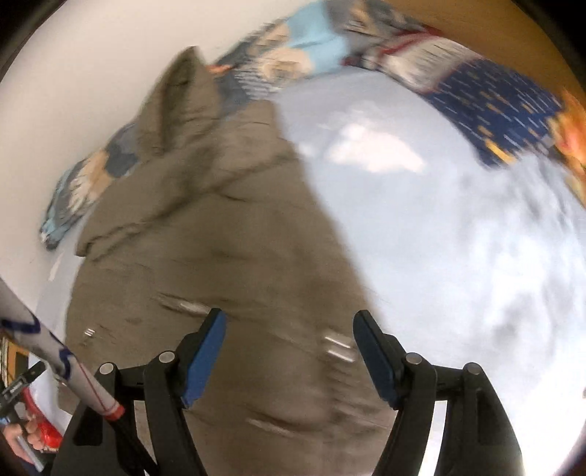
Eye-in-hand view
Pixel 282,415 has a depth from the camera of 114 millimetres.
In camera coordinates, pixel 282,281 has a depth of 167 millimetres.
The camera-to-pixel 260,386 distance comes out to 128 millimetres.
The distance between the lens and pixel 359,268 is 184 millimetres.
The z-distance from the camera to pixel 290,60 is 417 millimetres.
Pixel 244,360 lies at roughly 141 millimetres from the camera.
